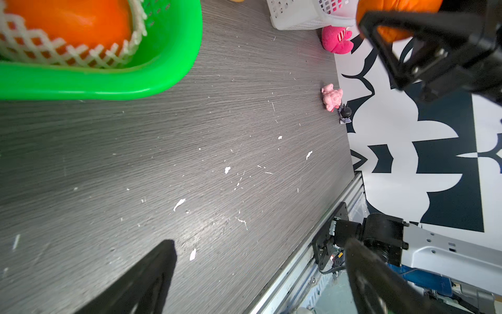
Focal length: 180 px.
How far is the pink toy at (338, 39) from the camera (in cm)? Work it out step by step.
Real span ~ 8.4 cm
Opposite edges: (321, 39), (348, 39)
Apparent span = 348 - 321 = 27 px
Depth = focal length * real span / apparent span = 180 * 8.4 / 27 = 56.0 cm
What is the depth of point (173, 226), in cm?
19.5
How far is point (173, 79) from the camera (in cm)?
11.4
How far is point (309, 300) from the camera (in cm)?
36.5
